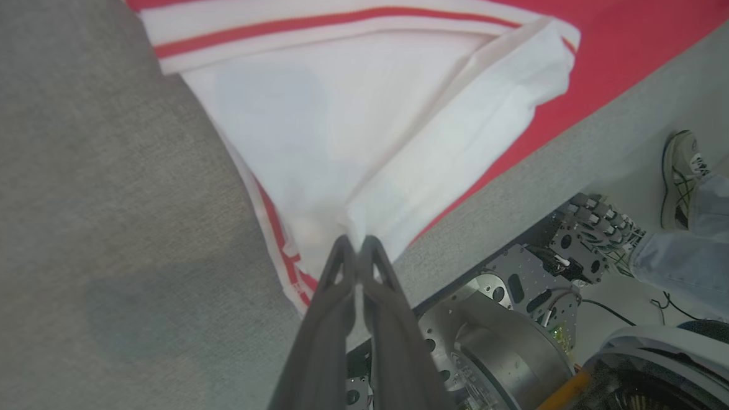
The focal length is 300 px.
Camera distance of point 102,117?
The camera is 0.108 m from point 102,117.
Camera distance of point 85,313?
The camera is 0.116 m from point 85,313.
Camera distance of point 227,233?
The camera is 0.134 m from point 227,233.
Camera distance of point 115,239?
The camera is 0.117 m from point 115,239.
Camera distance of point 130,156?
The camera is 0.114 m from point 130,156.
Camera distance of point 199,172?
The camera is 0.125 m from point 199,172.
